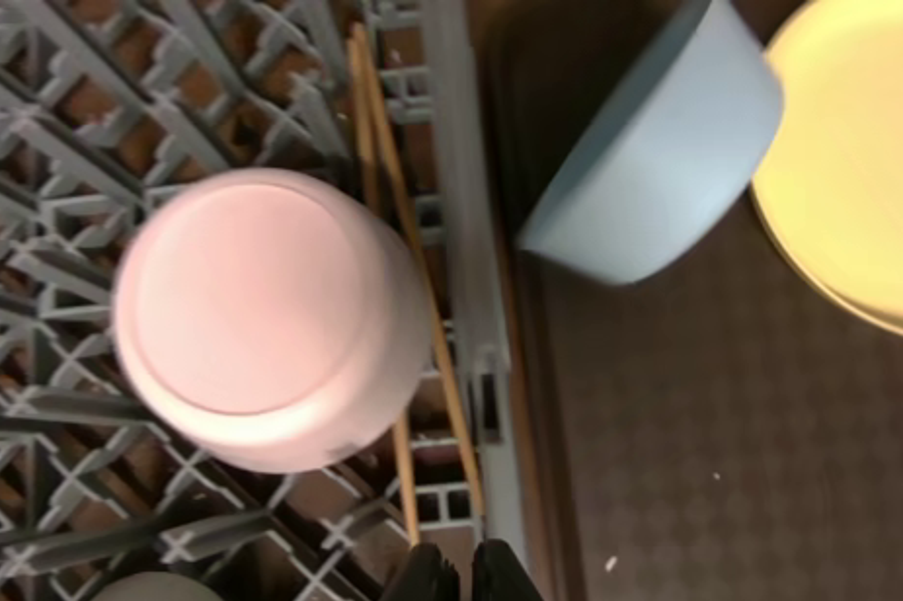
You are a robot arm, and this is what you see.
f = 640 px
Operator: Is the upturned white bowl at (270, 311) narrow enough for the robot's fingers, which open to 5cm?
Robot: no
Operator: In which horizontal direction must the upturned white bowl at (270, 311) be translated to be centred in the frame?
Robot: right
